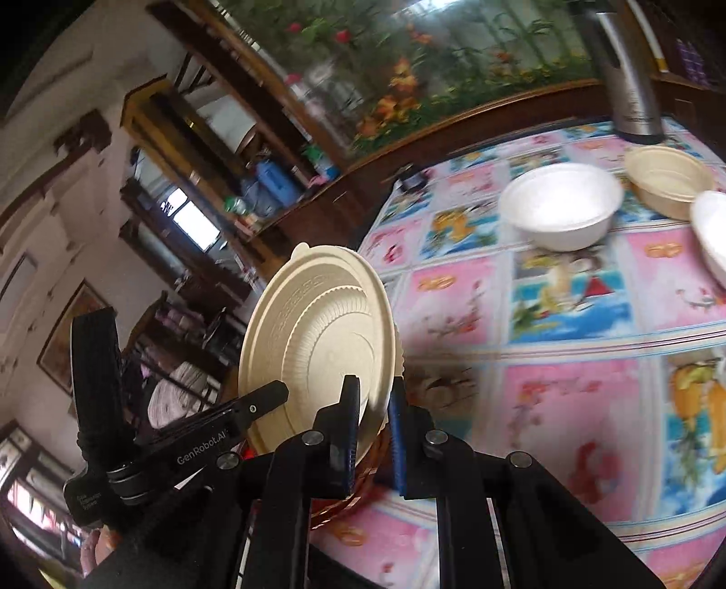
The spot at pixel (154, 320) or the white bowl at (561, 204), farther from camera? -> The spot at pixel (154, 320)
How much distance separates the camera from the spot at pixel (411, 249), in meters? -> 0.437m
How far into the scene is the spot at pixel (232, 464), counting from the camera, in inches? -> 2.6in
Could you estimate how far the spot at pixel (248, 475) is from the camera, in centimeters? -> 6.6cm
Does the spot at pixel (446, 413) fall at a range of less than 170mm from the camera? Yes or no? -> No
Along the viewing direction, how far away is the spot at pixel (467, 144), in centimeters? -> 107.9cm
